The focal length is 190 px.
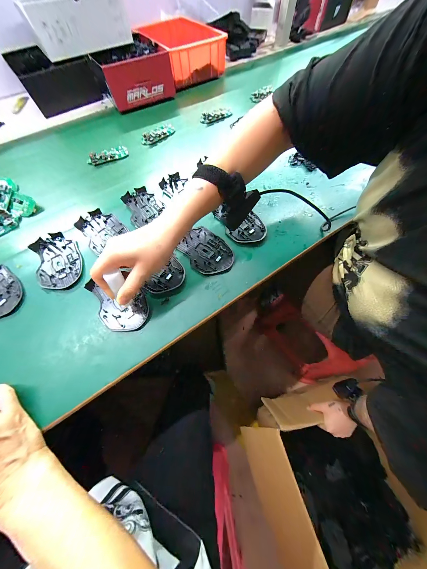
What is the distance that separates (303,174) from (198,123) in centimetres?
33.6

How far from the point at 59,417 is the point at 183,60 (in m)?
0.899

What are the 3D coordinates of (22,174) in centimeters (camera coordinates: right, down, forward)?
(-45.8, -26.3, 45.1)

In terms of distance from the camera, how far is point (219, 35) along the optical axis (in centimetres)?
58.3

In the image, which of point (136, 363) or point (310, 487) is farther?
point (310, 487)

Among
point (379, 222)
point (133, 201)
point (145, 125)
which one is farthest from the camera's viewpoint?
point (145, 125)

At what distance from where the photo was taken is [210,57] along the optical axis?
0.584 m

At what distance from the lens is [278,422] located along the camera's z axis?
1.742 feet

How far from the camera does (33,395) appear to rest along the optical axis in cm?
25.7

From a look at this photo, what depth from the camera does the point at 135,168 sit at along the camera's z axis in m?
0.453

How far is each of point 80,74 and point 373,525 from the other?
5.548ft

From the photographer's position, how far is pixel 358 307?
25.9 centimetres

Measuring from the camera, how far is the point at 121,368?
27.2 centimetres

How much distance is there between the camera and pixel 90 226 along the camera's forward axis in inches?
14.34

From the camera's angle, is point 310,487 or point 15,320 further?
point 310,487

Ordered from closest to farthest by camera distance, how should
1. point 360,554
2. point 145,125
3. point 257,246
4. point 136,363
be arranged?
point 136,363, point 257,246, point 145,125, point 360,554

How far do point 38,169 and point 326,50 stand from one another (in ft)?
4.177

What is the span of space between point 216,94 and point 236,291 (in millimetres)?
697

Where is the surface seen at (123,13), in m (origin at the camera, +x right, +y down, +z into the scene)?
(-0.237, -0.712, 0.494)

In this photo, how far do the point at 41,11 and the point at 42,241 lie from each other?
56.1 cm

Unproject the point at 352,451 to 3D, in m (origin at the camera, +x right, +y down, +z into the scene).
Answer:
(0.539, 0.648, 0.731)

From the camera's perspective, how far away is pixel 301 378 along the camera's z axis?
3.017 feet
